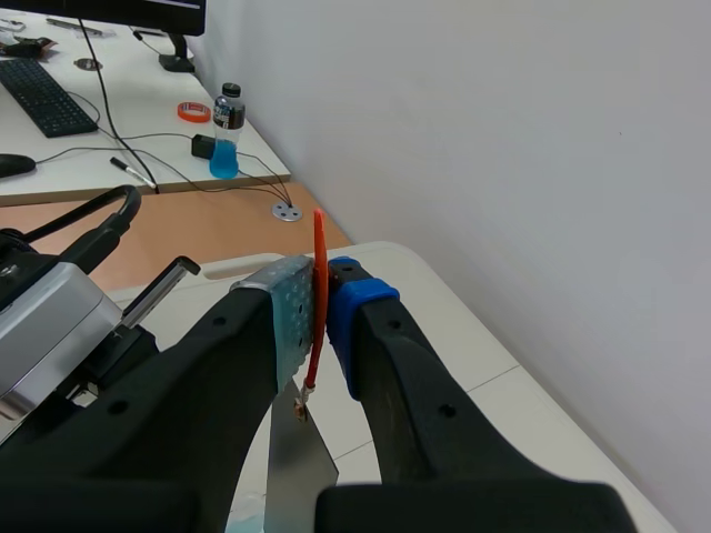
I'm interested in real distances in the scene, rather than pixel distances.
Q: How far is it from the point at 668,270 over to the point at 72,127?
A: 1223mm
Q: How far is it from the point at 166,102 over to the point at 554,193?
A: 1133mm
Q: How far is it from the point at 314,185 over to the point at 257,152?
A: 214mm
